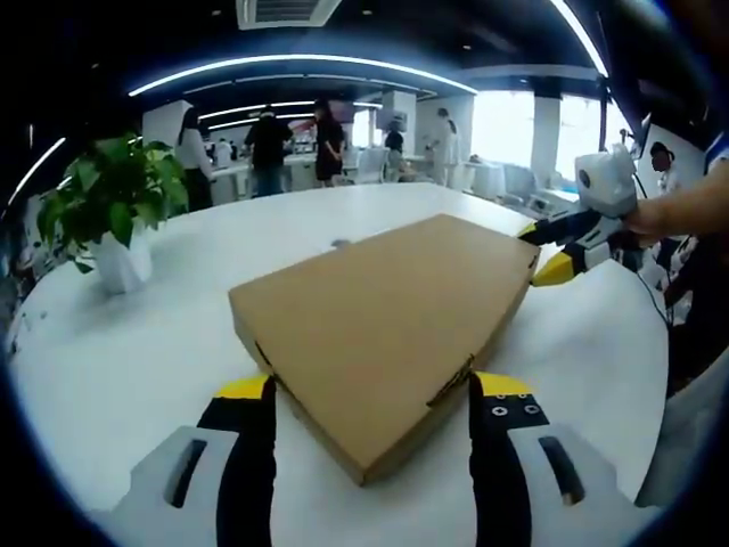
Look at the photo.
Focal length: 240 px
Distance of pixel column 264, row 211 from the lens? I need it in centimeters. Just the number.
67.8
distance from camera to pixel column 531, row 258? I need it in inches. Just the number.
8.5
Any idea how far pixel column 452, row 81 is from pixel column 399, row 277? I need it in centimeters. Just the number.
570.6
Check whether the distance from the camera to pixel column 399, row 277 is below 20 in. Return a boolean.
True
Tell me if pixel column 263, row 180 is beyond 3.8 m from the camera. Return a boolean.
False
